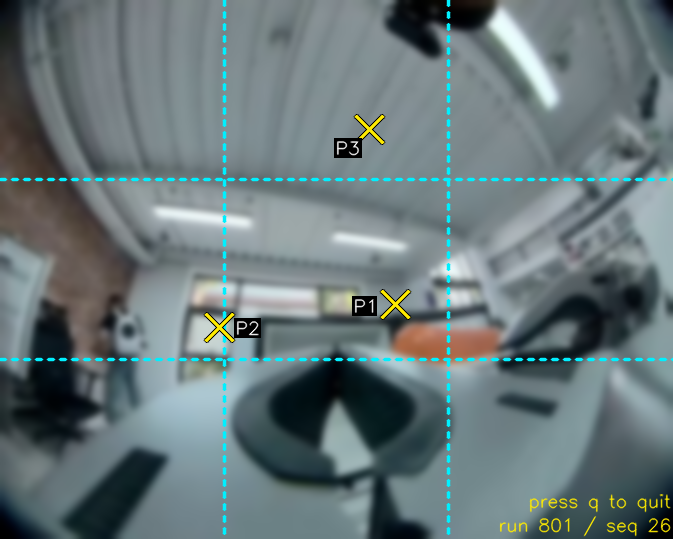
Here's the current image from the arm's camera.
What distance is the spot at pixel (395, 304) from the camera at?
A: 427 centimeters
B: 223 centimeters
A: 427 centimeters
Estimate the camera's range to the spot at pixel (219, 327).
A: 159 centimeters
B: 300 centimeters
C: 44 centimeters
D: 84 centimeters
B: 300 centimeters
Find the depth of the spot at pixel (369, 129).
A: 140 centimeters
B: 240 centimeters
A: 140 centimeters
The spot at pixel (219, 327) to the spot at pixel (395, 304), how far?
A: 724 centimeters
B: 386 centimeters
B: 386 centimeters
